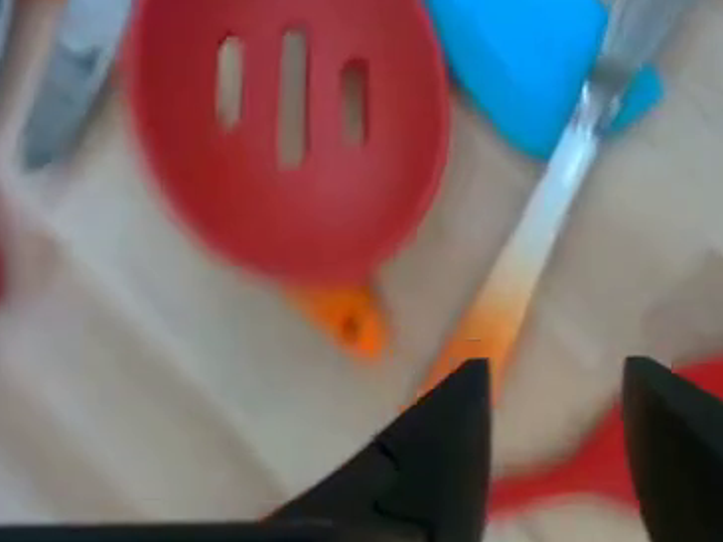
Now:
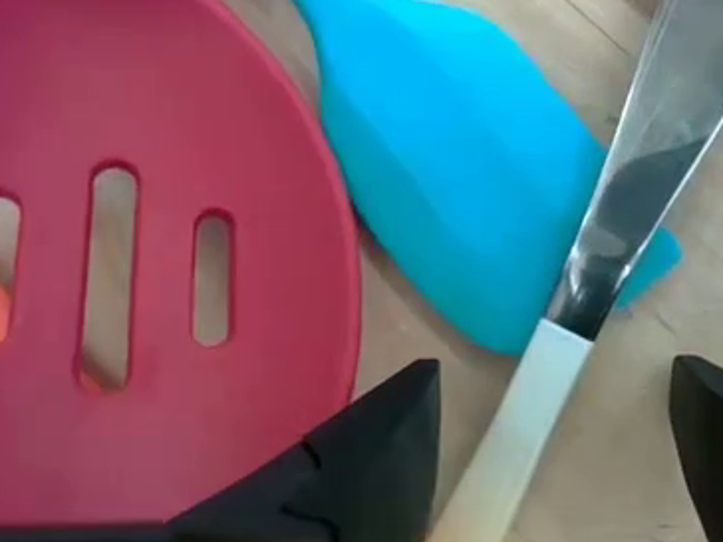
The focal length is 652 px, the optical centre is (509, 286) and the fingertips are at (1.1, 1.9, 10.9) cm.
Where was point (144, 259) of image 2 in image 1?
[312, 88]
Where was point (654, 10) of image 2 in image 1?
out of view
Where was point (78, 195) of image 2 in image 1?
[275, 43]
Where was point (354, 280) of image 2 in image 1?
[444, 117]
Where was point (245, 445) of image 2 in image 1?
[371, 218]
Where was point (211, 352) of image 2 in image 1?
[352, 150]
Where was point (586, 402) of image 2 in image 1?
[595, 197]
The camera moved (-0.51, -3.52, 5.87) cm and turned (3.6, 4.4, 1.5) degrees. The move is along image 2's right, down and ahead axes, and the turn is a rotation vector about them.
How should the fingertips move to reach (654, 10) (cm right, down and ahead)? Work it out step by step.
Match in image 1: out of view, so can't triangulate
Depth by eye ≈ 11.2 cm
Right of the camera = (x − centre x) × depth / focal length = (654 − 509) × 11.2 / 652 = 2.5 cm
Down from the camera = (y − centre y) × depth / focal length = (10 − 286) × 11.2 / 652 = -4.7 cm
From the fingertips = (right, down, depth) − fingertips = (2.5, -4.7, 11.2) − (1.1, 1.9, 10.9) = (1.4, -6.6, 0.3) cm
Would the fingertips close on that exact spot? no
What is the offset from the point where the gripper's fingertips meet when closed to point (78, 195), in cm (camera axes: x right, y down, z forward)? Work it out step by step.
Match in image 1: (275, 43)
Lens distortion: small
Without the rotation = (275, 43) rotated by (-3.6, -4.4, -1.5) degrees = (217, 89)
Disparity in x = 217 − 78 = 139 px
Pixels from centre = 217 − 509 = -292 px
Depth = (focal length × move right − pixels from centre × move ahead) / disparity = (652 × (-0.51) − (-292) × 5.87) / 139 = (-332.52 − (-1714.04)) / 139 = 1381.52 / 139 = 9.9 cm
Right of the camera = (x − centre x) × depth / focal length = (78 − 509) × 9.9 / 652 = -6.5 cm
Down from the camera = (y − centre y) × depth / focal length = (195 − 286) × 9.9 / 652 = -1.4 cm
From the fingertips = (right, down, depth) − fingertips = (-6.5, -1.4, 9.9) − (1.1, 1.9, 10.9) = (-7.6, -3.3, -1.0) cm
Would the fingertips close on that exact spot? no
